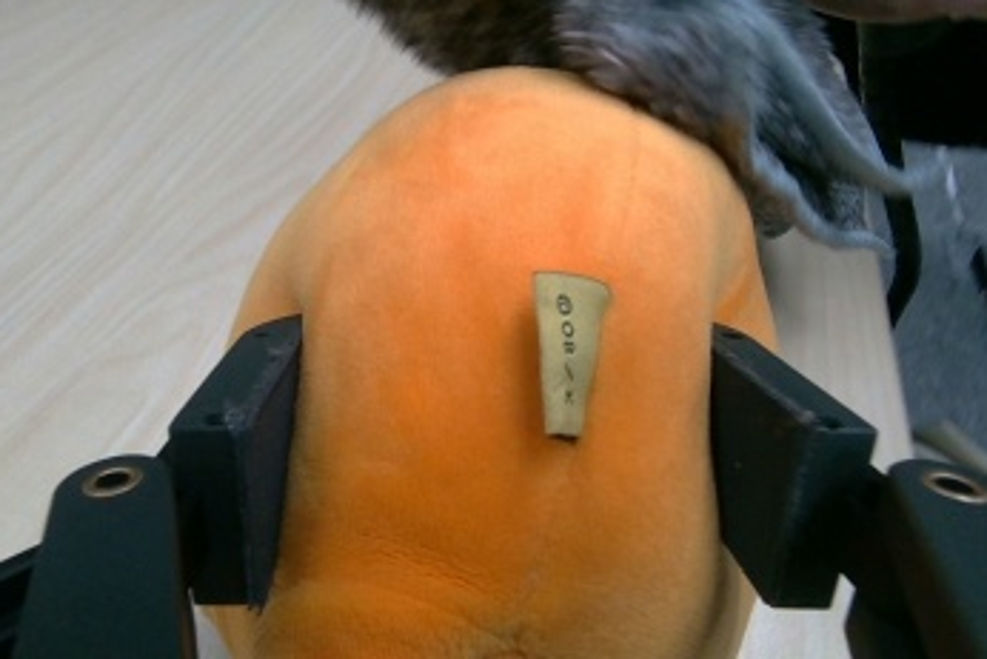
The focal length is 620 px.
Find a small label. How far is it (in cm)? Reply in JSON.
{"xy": [569, 295], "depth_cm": 7.6}
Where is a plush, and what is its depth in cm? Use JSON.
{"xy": [489, 537], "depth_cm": 7.2}
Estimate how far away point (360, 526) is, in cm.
7.5
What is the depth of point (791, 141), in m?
0.14
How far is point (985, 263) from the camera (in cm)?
116.2
